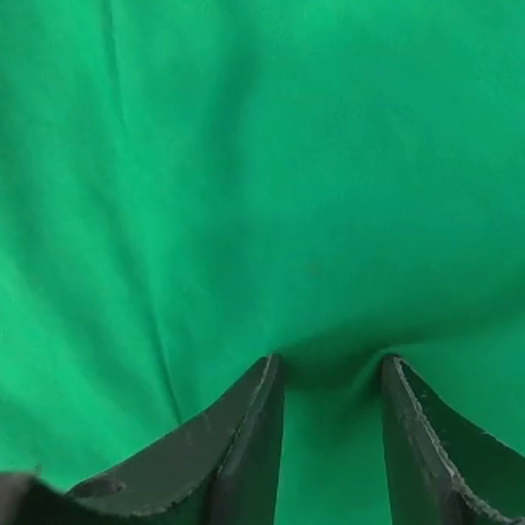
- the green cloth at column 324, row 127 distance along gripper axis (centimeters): 3.3
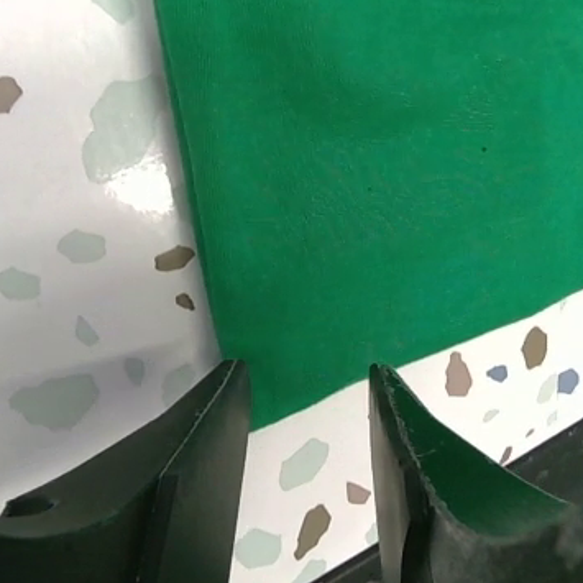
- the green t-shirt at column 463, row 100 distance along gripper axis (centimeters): 8.0
